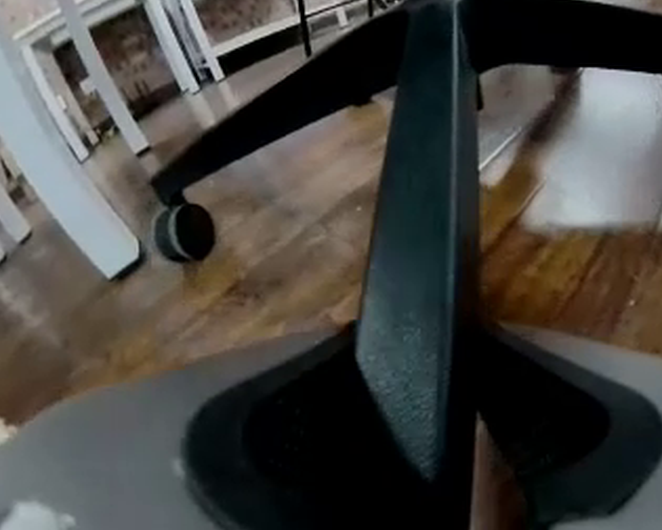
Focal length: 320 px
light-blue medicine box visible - No.
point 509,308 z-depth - 17.9cm.
